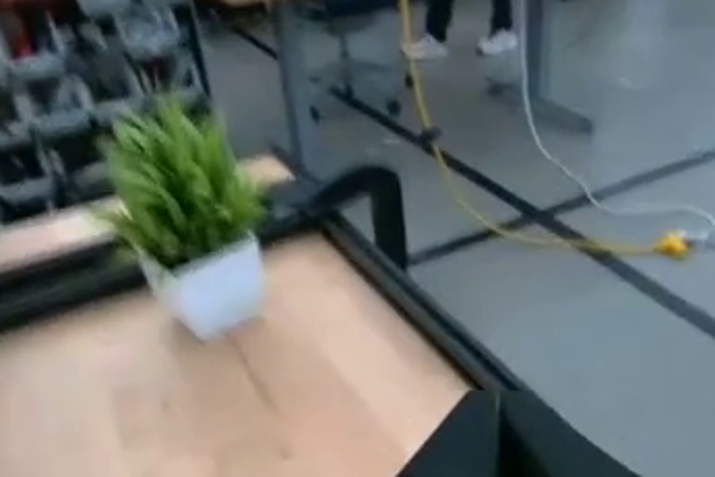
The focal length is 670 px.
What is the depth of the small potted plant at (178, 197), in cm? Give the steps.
Actual size ≈ 16.1 cm
Edges: (128, 116), (251, 314)
Apparent size = √((251 - 128)² + (314 - 116)²) = 233 px
Depth = focal length · actual size / apparent size = 670 · 16.1 / 233 = 46.3 cm
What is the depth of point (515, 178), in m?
2.617
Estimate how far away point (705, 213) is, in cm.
231.3
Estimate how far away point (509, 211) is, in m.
2.404
